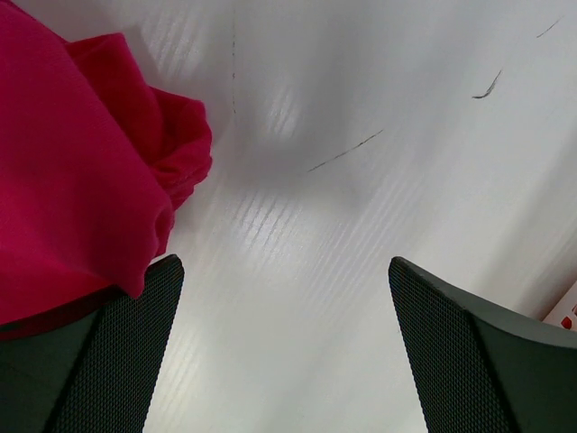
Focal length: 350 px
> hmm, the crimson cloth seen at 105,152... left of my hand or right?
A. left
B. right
A. left
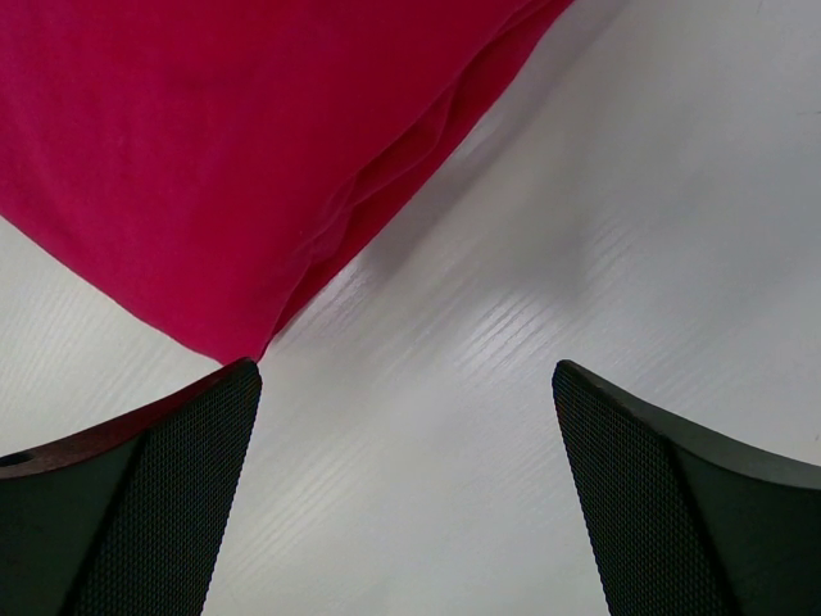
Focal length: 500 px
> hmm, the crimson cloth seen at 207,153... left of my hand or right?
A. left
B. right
A. left
